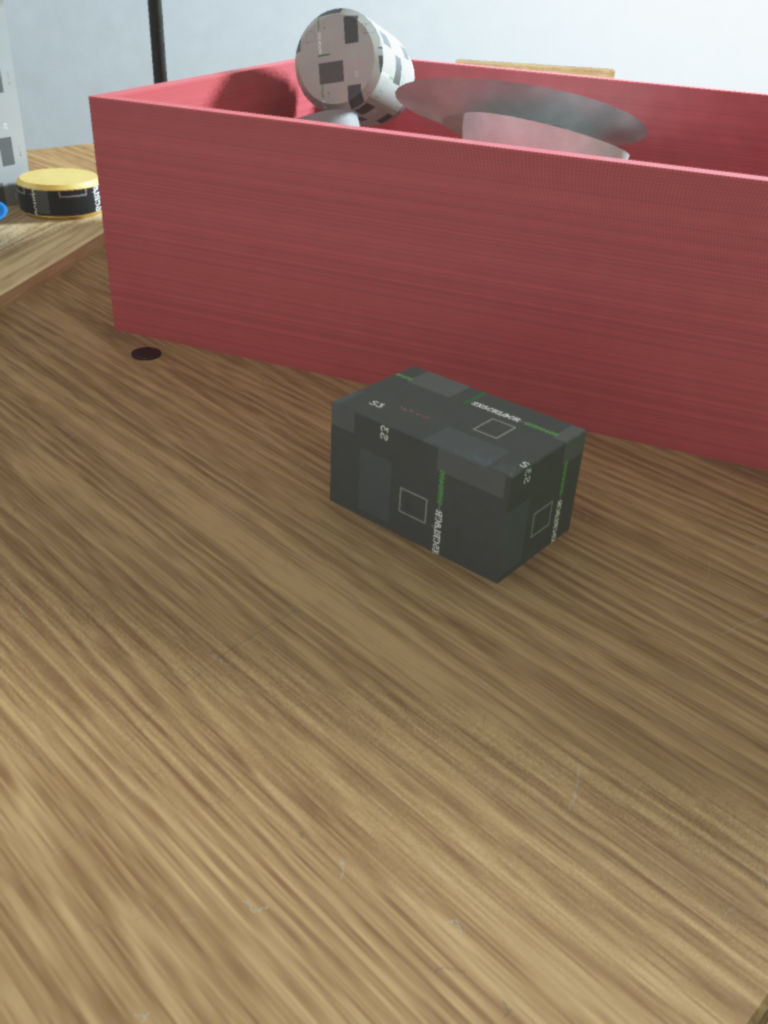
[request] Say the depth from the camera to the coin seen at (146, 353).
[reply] about 0.69 m
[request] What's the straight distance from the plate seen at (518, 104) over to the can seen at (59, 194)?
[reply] about 0.48 m
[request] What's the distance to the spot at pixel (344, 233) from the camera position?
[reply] about 0.61 m
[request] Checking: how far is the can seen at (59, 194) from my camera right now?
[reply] about 0.92 m
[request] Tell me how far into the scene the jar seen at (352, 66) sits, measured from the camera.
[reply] about 0.79 m
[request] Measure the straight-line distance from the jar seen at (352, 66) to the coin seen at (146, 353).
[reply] about 0.32 m
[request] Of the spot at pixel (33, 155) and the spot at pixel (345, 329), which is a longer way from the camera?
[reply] the spot at pixel (33, 155)
